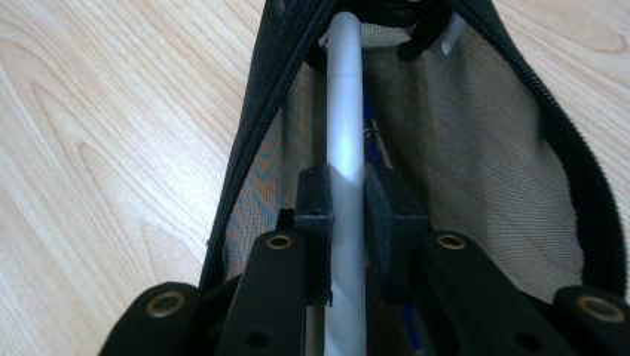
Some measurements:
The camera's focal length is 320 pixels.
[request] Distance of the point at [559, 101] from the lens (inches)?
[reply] About 5.8 in.
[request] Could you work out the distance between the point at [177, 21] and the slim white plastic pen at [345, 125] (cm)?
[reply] About 12.8 cm.
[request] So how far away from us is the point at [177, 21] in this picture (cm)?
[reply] About 17.7 cm.
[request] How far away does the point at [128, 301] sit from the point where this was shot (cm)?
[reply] About 15.6 cm.
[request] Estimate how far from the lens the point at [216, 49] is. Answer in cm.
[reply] About 17.2 cm.
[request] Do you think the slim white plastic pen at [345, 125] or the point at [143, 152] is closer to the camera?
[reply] The slim white plastic pen at [345, 125].
